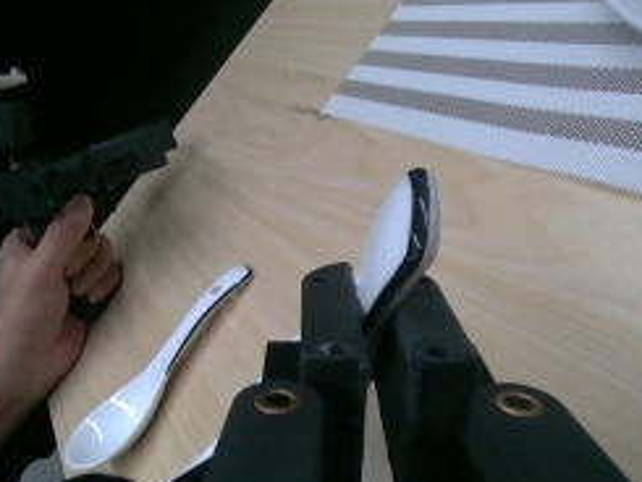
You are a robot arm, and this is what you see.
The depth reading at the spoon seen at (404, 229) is 0.091 m.
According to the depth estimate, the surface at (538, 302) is 0.191 m from the camera.
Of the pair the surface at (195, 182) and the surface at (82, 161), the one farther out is the surface at (195, 182).
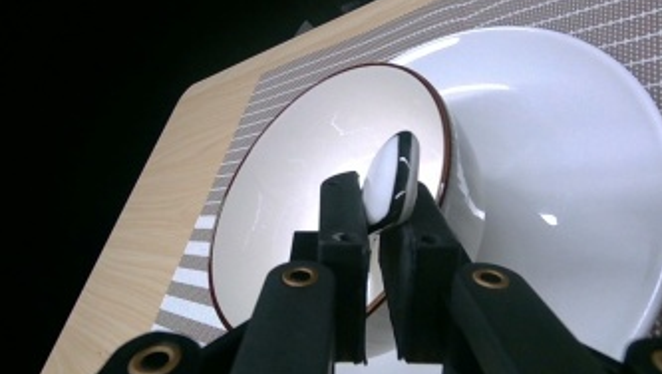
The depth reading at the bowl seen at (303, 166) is 0.194 m.
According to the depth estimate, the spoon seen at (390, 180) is 0.089 m from the camera.
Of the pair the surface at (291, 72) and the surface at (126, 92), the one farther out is the surface at (126, 92).
